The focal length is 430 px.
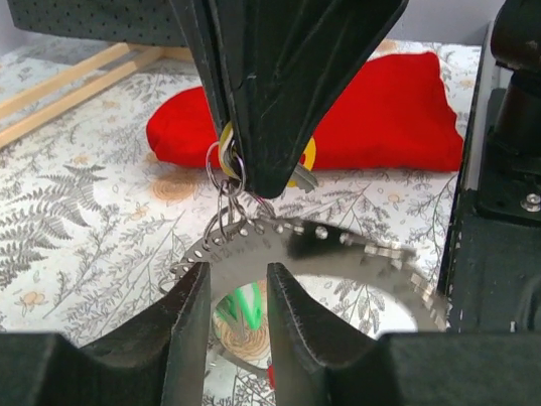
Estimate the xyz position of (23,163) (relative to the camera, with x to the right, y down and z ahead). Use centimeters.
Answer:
(-26.3, -4.2, 44.5)

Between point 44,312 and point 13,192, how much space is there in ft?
0.546

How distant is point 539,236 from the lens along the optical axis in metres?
0.322

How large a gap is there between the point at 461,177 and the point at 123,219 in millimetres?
296

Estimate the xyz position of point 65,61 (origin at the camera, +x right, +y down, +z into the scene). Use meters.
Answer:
(-0.312, -0.215, 0.645)

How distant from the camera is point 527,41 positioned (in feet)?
1.020

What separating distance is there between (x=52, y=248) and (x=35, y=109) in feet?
0.800

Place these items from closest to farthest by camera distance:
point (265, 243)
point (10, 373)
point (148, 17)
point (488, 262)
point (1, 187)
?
point (10, 373), point (265, 243), point (488, 262), point (1, 187), point (148, 17)

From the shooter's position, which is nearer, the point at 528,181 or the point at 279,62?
the point at 279,62

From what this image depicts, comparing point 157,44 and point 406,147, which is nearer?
point 406,147

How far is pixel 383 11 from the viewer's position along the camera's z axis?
13.4 cm

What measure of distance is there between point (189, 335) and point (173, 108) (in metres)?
0.347

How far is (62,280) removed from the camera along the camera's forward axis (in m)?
0.321

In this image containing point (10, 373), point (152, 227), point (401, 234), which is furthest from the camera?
point (152, 227)

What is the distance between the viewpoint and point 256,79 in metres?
0.120

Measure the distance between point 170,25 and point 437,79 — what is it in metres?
0.323

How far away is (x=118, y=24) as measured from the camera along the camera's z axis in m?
0.558

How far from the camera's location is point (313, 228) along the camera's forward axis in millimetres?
152

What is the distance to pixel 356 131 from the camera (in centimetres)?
37.4

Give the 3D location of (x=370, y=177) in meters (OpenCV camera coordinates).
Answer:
(0.088, -0.022, 0.389)

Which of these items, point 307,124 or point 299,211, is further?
point 299,211

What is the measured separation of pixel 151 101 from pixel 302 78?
1.413 ft

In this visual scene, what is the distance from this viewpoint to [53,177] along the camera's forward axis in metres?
0.423
